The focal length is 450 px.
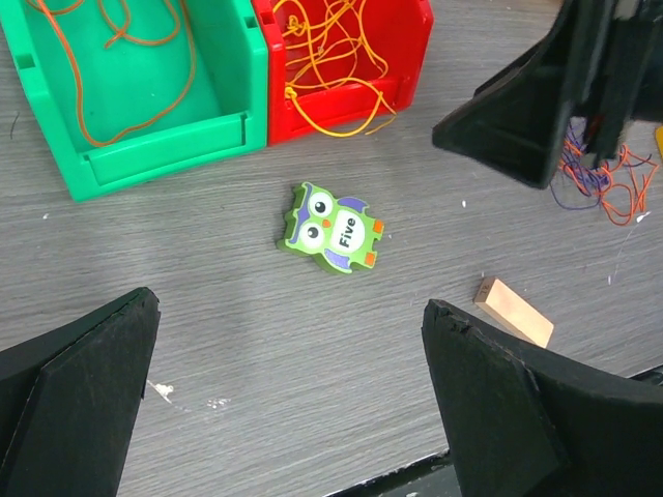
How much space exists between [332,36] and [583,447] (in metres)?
0.321

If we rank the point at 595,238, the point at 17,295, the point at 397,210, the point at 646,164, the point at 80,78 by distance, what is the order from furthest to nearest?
the point at 646,164
the point at 595,238
the point at 397,210
the point at 80,78
the point at 17,295

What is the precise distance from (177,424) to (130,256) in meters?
0.110

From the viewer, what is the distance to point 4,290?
241 millimetres

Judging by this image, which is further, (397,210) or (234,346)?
(397,210)

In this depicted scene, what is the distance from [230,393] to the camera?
0.291 meters

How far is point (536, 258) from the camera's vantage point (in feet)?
1.373

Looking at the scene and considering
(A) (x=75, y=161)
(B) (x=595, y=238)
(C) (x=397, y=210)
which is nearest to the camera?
(A) (x=75, y=161)

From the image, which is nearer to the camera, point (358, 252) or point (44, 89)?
point (44, 89)

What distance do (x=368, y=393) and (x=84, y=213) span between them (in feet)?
0.758

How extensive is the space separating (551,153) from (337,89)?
0.423ft

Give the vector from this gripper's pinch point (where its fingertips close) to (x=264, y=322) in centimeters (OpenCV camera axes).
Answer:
(-3.2, 3.2, 15.7)

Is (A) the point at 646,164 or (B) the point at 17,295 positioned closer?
(B) the point at 17,295

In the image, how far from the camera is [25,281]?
24.7 centimetres

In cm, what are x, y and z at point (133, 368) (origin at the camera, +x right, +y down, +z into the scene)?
(-5.6, 3.4, 12.2)

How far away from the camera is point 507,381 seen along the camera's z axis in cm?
9.2

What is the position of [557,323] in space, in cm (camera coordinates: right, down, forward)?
(20.6, 6.9, 42.2)

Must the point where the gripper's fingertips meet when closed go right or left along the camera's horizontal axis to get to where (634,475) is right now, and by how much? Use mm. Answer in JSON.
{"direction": "right", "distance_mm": 54}

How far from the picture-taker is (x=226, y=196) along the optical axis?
30.3cm

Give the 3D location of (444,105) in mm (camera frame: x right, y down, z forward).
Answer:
(97, -123, 393)

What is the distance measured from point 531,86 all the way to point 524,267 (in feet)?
0.703

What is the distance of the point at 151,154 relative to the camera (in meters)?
0.240

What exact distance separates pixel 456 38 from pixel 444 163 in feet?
0.387

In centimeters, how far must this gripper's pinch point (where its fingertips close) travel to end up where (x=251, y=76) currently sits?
14.9

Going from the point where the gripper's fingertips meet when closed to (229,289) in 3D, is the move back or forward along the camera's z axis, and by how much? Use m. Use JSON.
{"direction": "forward", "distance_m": 0.149}

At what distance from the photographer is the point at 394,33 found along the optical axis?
11.47 inches

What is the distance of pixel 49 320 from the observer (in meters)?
0.250
